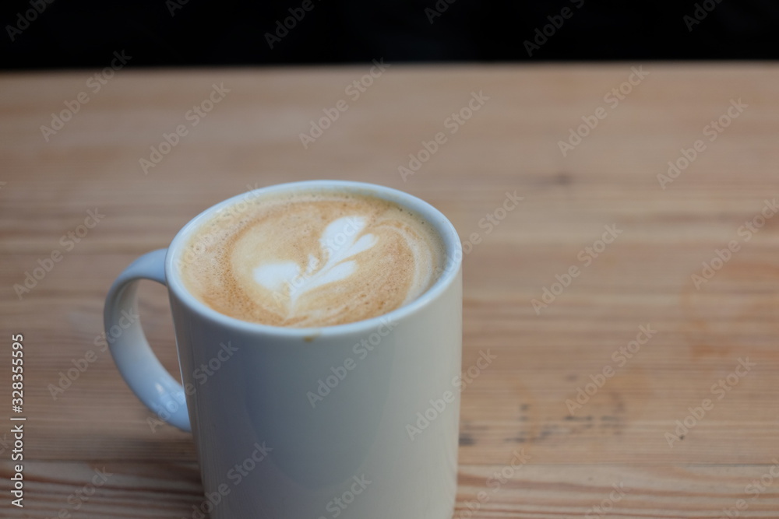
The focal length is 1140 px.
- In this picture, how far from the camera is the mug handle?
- 34.5 centimetres
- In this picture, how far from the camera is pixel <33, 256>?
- 44.9 centimetres
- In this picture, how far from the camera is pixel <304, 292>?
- 30.9 centimetres
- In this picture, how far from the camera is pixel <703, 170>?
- 50.3 centimetres
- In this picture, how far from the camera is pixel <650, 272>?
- 43.2 centimetres
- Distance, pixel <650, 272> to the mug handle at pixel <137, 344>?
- 19.6 centimetres
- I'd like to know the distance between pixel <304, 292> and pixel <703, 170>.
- 25.7 centimetres
